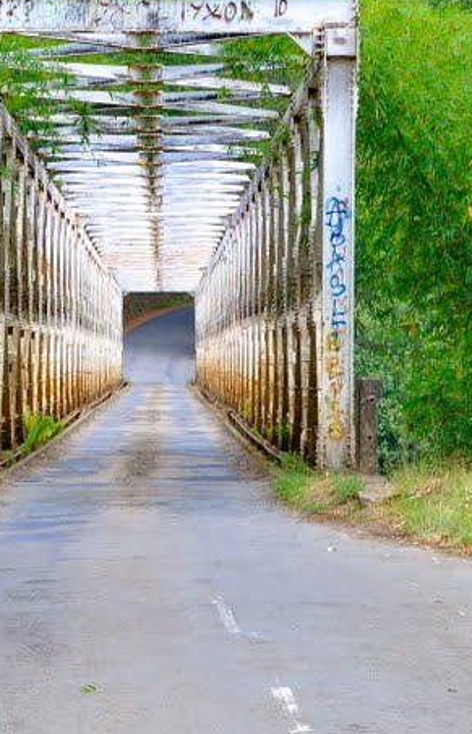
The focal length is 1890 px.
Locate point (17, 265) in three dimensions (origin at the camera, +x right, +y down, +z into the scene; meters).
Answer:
(-4.16, -1.93, 35.78)

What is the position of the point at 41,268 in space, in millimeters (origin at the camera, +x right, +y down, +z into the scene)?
(-4383, -2210, 42400)

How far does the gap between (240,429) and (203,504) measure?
2084 centimetres

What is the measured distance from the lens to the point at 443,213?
2393 cm

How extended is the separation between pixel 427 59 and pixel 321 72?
63.4 inches

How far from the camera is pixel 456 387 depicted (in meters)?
24.5

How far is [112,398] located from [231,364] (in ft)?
58.4

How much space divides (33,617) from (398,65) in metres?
15.0

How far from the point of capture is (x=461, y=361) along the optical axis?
24.3m

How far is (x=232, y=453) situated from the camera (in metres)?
36.7

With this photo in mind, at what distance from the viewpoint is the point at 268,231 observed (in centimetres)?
3931

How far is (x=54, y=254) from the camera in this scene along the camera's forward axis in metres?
46.1

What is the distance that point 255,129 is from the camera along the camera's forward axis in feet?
119

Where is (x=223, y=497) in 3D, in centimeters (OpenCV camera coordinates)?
(-17, 168, 2441)

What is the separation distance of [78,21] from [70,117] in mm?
9222

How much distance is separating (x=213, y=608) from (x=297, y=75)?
63.7 feet

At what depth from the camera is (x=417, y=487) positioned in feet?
66.0

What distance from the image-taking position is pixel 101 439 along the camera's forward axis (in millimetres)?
42749
